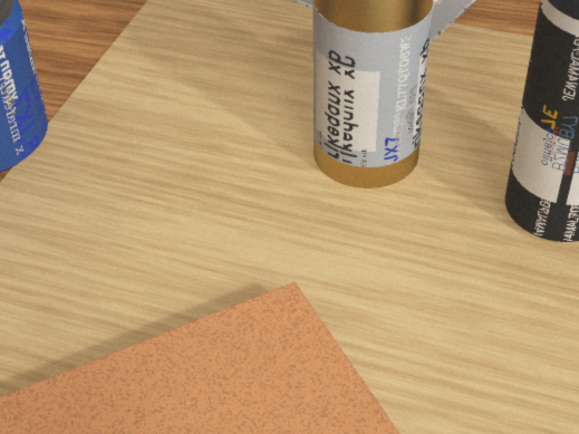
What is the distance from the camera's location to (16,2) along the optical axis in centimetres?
52.4

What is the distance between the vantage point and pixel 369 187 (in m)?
0.535

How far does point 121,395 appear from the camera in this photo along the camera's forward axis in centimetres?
41.9

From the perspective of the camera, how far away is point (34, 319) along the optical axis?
1.561 ft

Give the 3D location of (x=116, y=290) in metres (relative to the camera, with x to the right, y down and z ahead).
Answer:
(-0.083, 0.035, 0.488)

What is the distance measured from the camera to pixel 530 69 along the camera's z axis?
18.03 inches

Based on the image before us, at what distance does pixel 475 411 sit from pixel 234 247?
0.145m

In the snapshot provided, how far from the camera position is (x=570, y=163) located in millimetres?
465

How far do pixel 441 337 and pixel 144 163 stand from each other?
0.629 feet

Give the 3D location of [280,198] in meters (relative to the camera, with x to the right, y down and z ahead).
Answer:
(-0.005, -0.010, 0.532)

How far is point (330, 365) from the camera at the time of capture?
428 millimetres

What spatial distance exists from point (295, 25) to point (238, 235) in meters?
0.189

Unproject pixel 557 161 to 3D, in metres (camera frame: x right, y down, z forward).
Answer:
(0.123, -0.026, 0.467)

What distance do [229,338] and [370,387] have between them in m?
0.065

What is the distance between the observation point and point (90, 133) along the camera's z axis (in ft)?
1.876

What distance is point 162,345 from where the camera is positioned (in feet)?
1.435
